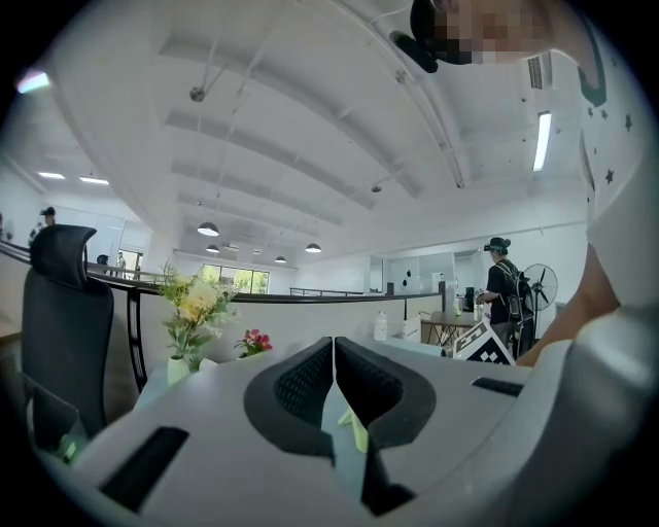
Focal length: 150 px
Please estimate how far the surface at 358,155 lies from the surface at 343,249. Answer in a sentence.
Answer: A string stretched from the surface at 358,155 to the surface at 343,249 would measure 3.23 metres.
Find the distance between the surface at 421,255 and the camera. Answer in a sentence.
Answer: From the lens, the surface at 421,255 is about 4.86 metres away.
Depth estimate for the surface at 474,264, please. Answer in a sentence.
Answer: The camera sees the surface at 474,264 at a depth of 3.94 metres.
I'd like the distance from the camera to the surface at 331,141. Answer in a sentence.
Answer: The depth of the surface at 331,141 is 2.47 metres.
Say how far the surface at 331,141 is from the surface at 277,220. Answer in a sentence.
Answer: The real-world distance between the surface at 331,141 and the surface at 277,220 is approximately 3.52 metres.
